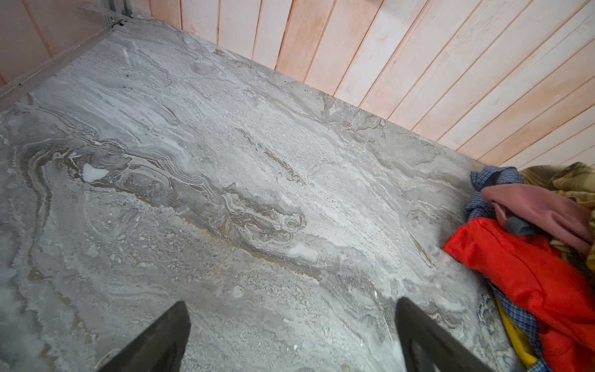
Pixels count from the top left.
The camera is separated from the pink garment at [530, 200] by 28 cm.
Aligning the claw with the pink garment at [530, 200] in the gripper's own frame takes 33 cm right and 5 cm down.
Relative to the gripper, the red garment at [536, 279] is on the right.
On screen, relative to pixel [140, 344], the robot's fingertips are higher.
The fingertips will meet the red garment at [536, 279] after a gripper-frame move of 30 cm right, 11 cm down and 11 cm forward.
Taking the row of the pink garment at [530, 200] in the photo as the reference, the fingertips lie below it.
